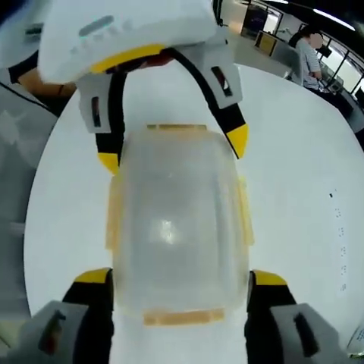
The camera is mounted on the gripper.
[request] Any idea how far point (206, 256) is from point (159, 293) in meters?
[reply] 0.055
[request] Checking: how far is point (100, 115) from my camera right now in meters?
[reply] 0.111
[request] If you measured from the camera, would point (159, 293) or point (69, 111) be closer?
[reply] point (159, 293)
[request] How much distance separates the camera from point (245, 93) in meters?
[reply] 0.326
